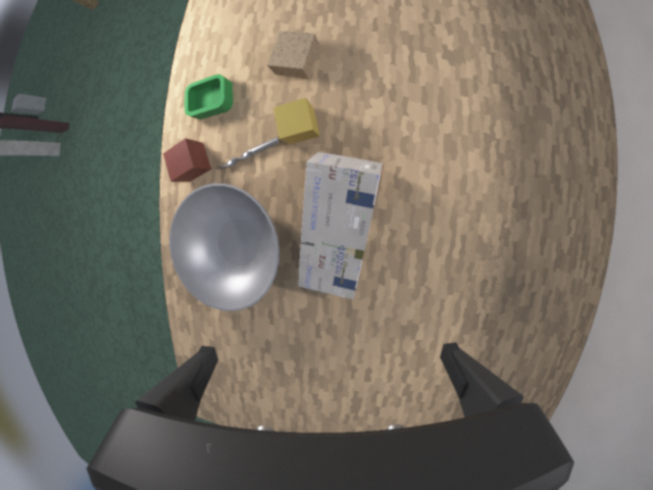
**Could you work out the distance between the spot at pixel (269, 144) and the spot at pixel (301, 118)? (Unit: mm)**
roughly 73 millimetres

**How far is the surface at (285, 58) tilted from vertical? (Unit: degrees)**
roughly 90 deg

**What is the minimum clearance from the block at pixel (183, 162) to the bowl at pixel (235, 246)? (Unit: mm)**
roughly 39 millimetres

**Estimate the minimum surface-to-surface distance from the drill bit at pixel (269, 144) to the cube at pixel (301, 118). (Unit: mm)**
roughly 11 millimetres

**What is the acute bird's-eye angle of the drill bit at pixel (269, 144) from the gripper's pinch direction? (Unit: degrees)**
roughly 19 deg

